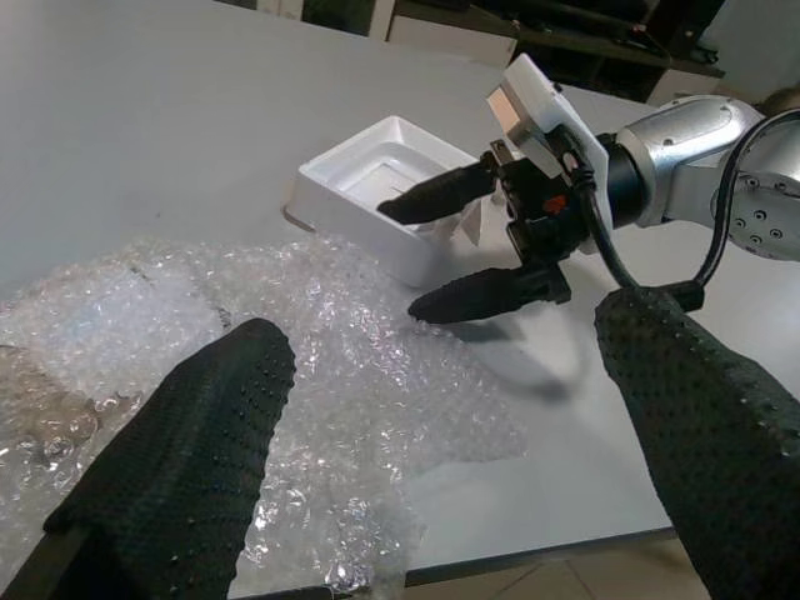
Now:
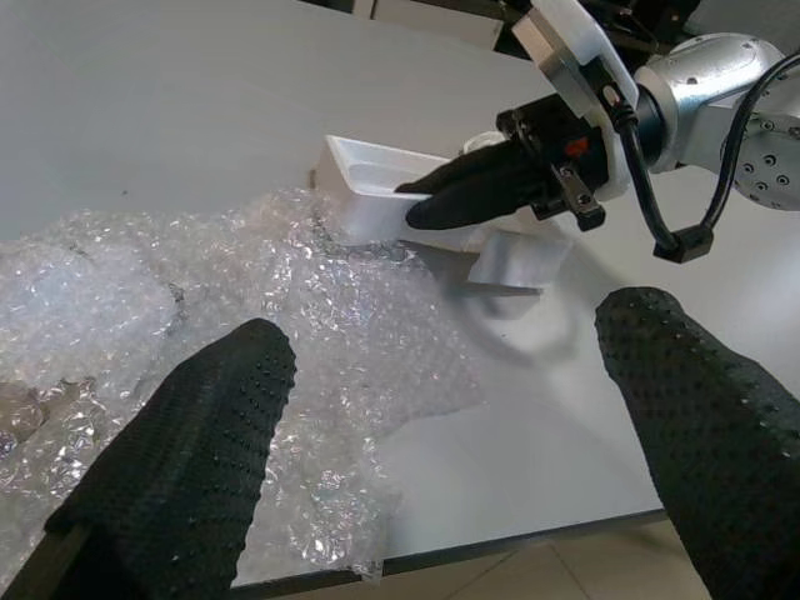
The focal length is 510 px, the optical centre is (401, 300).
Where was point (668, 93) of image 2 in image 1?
moved
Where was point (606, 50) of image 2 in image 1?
moved
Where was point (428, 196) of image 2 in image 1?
moved
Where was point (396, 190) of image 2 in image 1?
moved
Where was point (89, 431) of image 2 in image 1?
hidden
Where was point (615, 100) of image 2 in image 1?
moved
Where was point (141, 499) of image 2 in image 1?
on the gripper
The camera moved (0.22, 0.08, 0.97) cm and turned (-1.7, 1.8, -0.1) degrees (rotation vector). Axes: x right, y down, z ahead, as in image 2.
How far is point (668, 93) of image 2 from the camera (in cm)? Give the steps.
Match in image 1: it moved, so can't triangulate
Depth ≈ 26.0 cm
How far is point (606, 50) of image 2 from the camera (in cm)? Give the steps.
Match in image 1: it moved, so can't triangulate
Depth ≈ 22.3 cm
